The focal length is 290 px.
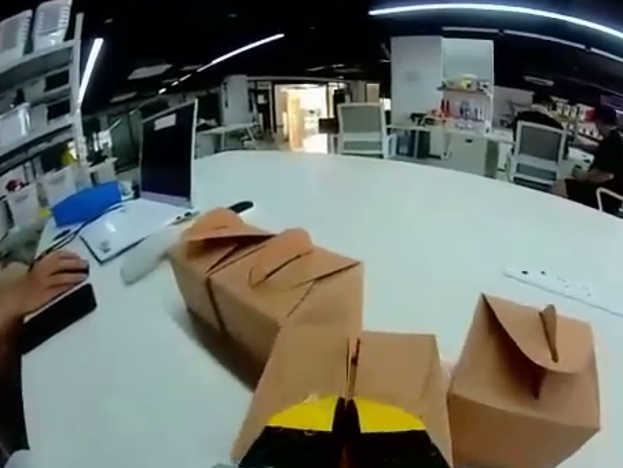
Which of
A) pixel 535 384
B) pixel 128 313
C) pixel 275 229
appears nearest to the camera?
pixel 535 384

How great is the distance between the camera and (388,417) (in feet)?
0.277

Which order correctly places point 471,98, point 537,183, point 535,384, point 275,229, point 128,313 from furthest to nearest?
point 471,98 → point 537,183 → point 275,229 → point 128,313 → point 535,384

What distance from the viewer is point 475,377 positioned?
0.395 feet

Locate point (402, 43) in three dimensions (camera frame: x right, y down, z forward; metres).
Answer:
(1.490, -3.490, 4.221)

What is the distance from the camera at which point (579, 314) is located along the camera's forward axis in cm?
23.3

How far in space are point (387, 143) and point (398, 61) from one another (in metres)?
3.052

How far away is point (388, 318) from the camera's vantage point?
286mm

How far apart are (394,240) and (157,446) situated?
1.356ft

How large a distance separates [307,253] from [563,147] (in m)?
2.483

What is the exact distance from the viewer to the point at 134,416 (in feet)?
0.609

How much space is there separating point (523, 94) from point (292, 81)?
461.4 centimetres

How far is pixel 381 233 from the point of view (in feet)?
1.540

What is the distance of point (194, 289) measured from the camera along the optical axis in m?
0.267

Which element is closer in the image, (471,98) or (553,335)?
(553,335)

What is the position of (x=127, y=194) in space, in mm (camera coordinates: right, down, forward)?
(-723, -168, 963)

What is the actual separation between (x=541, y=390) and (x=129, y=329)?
0.397m

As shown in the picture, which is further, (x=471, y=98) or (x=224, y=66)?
(x=224, y=66)

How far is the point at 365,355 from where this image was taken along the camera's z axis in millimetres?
126

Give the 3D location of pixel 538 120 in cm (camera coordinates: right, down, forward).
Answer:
(181.5, -101.1, 171.7)

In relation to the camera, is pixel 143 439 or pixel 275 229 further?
pixel 275 229

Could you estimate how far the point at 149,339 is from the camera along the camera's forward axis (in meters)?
0.278

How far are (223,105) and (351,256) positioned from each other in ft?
19.346
